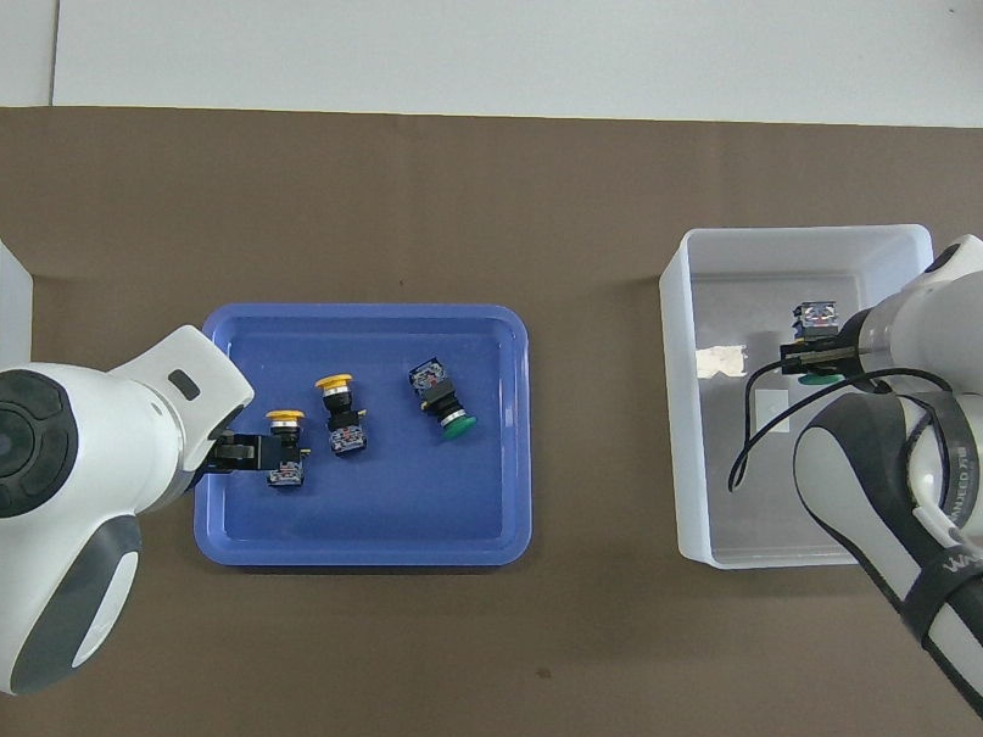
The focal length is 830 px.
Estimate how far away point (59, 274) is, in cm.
89.6
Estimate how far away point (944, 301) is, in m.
0.559
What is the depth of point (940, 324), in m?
0.558
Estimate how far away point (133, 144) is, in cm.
92.4
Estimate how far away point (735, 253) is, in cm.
89.7
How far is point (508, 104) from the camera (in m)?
0.934
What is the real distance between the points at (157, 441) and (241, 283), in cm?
42.2
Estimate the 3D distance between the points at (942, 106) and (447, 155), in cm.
56.0
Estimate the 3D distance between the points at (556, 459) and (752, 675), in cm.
29.6
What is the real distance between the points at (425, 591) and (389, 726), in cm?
14.1
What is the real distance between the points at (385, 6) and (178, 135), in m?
0.280
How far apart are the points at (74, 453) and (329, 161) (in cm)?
61.8
